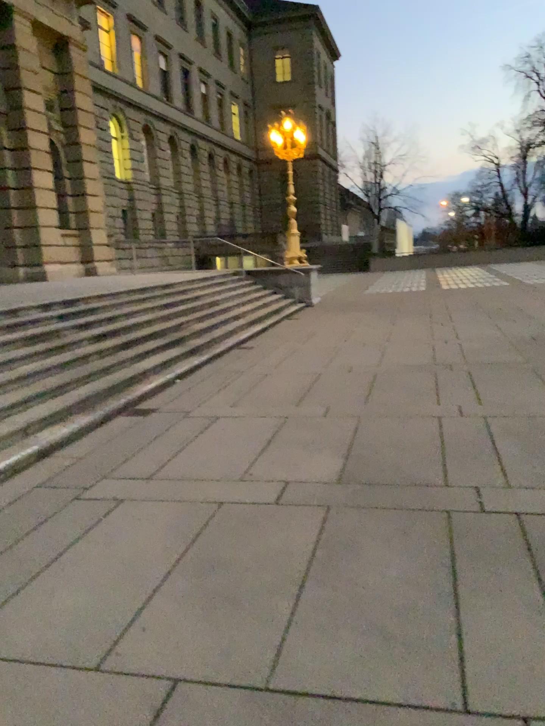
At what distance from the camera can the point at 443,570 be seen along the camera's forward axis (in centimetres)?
309

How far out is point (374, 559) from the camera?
325 cm

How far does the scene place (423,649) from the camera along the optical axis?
249cm

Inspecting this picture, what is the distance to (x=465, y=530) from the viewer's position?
3.49m

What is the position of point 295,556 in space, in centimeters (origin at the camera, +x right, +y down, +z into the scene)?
(13, 111, 334)

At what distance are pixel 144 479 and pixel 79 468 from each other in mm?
658

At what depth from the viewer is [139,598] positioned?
302 centimetres

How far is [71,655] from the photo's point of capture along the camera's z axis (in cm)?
261

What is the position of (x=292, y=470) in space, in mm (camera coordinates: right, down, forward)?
(162, 889, 4633)

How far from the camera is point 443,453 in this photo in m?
4.72

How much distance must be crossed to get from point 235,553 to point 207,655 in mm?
877

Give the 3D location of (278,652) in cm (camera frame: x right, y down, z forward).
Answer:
(3, 125, 254)

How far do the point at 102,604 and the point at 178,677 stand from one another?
2.40 ft

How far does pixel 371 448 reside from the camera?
4.99 meters

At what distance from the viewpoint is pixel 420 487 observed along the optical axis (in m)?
4.12

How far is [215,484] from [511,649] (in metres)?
2.43
